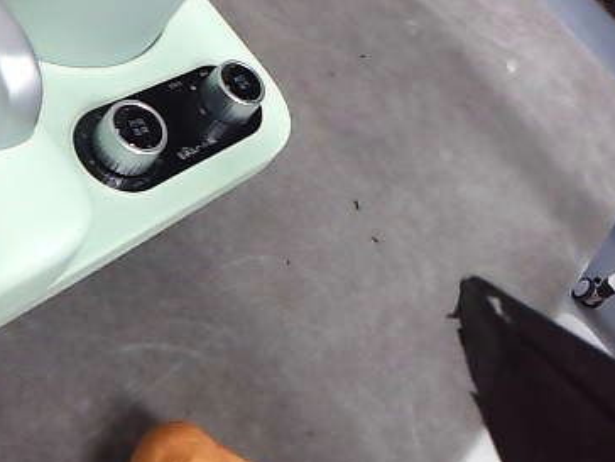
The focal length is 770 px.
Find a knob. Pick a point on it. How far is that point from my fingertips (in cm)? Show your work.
Where the fingertips would meet: pixel (214, 305), depth ≈ 12.3 cm
Knob: pixel (130, 132), depth ≈ 37.1 cm
Forward = object depth − fingertip depth = 37.1 − 12.3 = 24.8 cm
Right of the fingertips ≈ -3.9 cm
Down from the fingertips ≈ -2.4 cm
Straight-line distance = √(forward² + right² + down²) = √(24.8² + (-3.9)² + (-2.4)²) = 25.2 cm
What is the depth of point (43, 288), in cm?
31.3
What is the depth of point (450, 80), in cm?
70.2
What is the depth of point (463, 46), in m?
0.753
